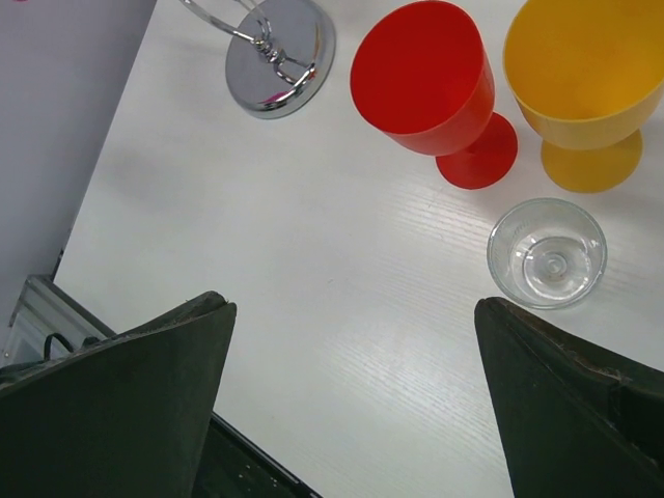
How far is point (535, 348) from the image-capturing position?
3.80 inches

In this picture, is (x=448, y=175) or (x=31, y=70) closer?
(x=448, y=175)

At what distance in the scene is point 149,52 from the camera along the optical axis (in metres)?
0.67

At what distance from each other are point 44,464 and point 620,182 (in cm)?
39.2

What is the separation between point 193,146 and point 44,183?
11.28 inches

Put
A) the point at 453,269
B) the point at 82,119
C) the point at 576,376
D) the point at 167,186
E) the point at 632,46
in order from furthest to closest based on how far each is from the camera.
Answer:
the point at 82,119
the point at 167,186
the point at 453,269
the point at 632,46
the point at 576,376

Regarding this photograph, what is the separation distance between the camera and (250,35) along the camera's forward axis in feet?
1.79

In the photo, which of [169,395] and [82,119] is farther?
[82,119]

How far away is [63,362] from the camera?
0.282 ft

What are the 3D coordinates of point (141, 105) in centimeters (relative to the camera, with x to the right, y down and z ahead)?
(-27.4, -20.8, 66.2)

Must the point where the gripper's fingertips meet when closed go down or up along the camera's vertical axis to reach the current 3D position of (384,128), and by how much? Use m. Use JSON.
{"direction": "up", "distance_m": 0.092}

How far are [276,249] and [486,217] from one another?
9.04 inches

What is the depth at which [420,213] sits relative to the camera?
421 mm

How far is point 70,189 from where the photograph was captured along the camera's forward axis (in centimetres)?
74.2

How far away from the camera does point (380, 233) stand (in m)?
0.44

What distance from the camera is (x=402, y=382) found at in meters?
0.41

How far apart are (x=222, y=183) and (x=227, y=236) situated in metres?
0.07

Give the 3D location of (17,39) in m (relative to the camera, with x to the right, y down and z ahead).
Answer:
(-0.418, -0.279, 0.617)

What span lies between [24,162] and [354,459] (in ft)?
2.06

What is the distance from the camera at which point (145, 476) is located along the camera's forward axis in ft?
0.30

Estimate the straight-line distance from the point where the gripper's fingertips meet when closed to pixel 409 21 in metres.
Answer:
0.20

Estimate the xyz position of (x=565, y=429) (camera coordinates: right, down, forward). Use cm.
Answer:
(4.5, 3.4, 8.2)

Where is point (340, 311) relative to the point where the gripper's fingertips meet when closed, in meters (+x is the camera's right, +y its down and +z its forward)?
(0.002, 0.046, 0.302)

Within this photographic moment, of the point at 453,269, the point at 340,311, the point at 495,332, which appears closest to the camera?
the point at 495,332

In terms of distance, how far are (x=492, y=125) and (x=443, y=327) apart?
18.8 cm

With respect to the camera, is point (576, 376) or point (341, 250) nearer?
point (576, 376)

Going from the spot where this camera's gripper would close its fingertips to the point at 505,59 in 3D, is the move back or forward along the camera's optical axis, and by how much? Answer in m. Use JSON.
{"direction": "forward", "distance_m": 0.084}
